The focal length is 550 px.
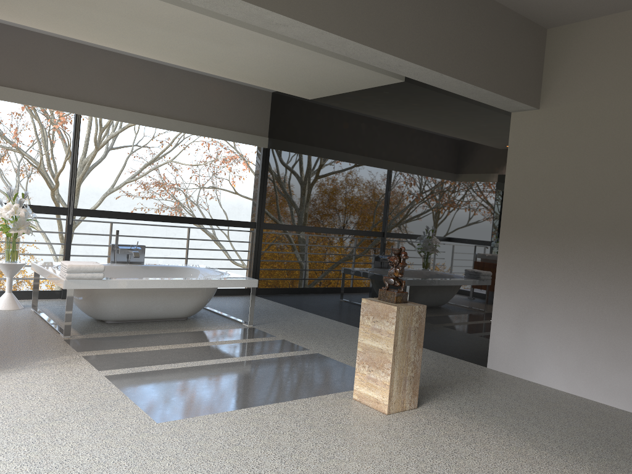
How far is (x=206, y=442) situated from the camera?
2.84m

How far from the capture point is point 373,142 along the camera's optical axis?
6293 mm

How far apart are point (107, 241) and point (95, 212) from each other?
1.58 metres

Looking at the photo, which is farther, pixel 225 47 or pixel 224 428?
pixel 225 47

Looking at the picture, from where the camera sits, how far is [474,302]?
5.10 m

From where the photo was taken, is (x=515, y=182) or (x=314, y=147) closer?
(x=515, y=182)

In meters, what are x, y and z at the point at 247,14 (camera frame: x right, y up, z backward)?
(-0.39, 1.22, -3.07)

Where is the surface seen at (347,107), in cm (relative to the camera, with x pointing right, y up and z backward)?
(38, 151, -668)

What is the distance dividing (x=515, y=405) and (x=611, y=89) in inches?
99.3

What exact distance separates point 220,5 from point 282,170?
4754 millimetres

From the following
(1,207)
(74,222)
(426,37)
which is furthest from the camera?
(74,222)

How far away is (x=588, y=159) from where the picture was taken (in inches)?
171

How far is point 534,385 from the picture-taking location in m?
4.50

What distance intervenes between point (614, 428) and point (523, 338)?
1.17 m

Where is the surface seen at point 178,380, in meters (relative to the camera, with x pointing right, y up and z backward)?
(-0.96, -1.04, -3.82)

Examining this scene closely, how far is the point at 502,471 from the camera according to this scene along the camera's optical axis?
2.81 meters

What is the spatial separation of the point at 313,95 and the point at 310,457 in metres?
5.14

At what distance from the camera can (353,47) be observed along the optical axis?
11.4 feet

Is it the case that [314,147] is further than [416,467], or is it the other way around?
[314,147]

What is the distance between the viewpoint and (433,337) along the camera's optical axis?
5456 millimetres

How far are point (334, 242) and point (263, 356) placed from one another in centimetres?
235

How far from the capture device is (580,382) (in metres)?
4.30

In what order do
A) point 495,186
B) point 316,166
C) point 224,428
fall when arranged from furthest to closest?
point 316,166, point 495,186, point 224,428
